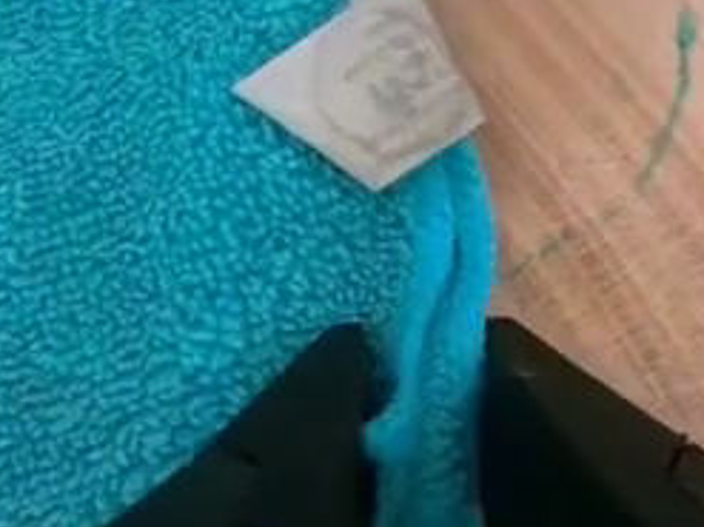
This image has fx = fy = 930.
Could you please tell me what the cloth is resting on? The cloth is resting on a wooden surface.
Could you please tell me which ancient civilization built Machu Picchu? Machu Picchu was built by the Inca civilization.
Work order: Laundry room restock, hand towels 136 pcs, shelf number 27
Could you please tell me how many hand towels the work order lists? The work order lists 136 pcs of hand towels.
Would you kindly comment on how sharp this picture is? The picture is rather soft and blurry, so the fine details are hard to make out.
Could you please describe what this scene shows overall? A bright blue, looped-texture cloth that looks like a towel lies on a wooden surface, with a pale tag with faint grey markings at its edge. Two dark gripper fingers reach in from the bottom, on either side of the cloth's hemmed edge.
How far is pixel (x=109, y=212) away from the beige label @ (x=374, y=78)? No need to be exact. Straight line: 4 centimetres.
